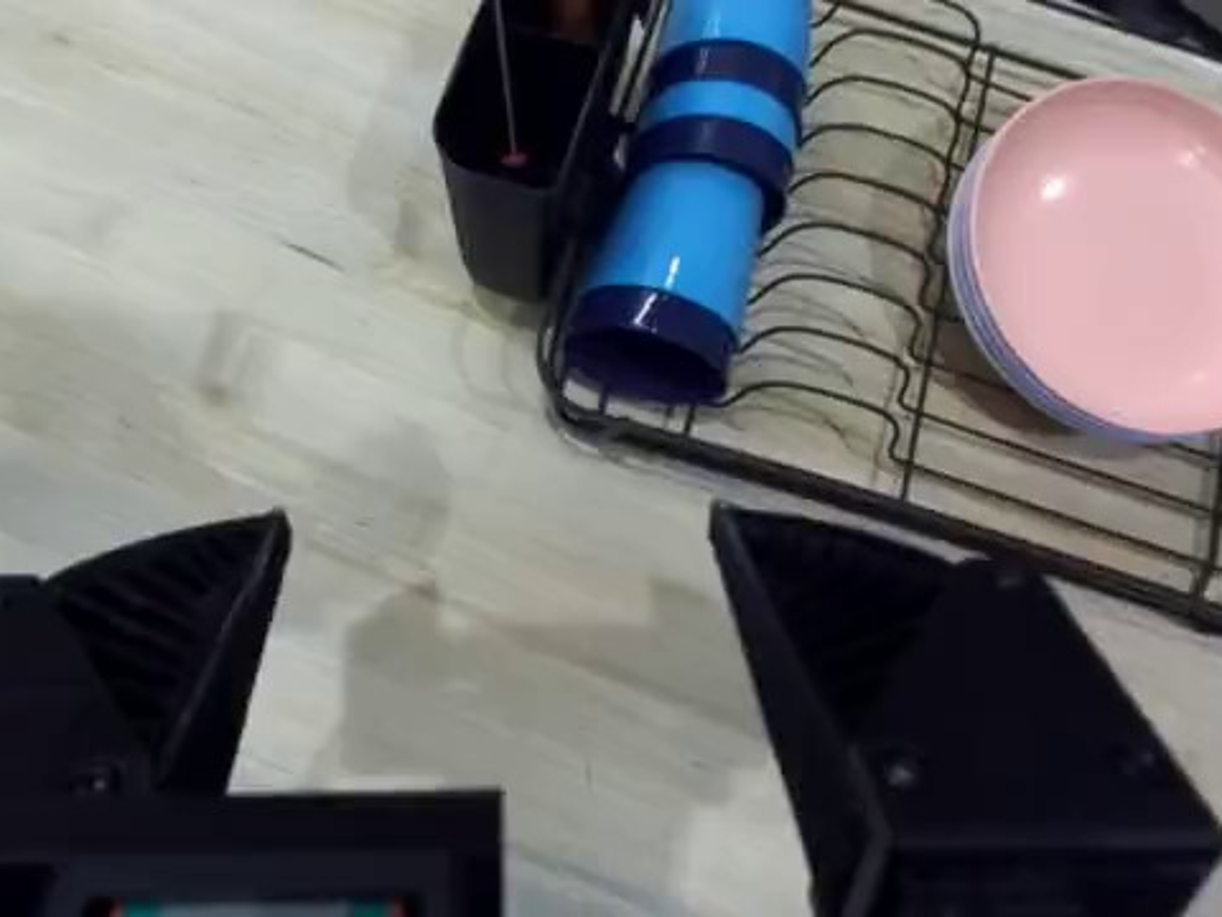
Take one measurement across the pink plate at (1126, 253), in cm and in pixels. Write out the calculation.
Real size ≈ 17.8 cm
Edges: (1118, 77), (1118, 439)
Apparent size = 439 − 77 = 362 px
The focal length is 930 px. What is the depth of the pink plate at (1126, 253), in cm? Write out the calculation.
Depth = focal length × real size / apparent size = 930 × 17.8 / 362 = 45.7 cm
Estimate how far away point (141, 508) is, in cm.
44.0
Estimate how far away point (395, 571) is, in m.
0.443
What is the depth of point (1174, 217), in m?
0.466
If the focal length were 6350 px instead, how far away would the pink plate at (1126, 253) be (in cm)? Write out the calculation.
Depth = focal length × real size / apparent size = 6350 × 17.8 / 362 = 312.2 cm
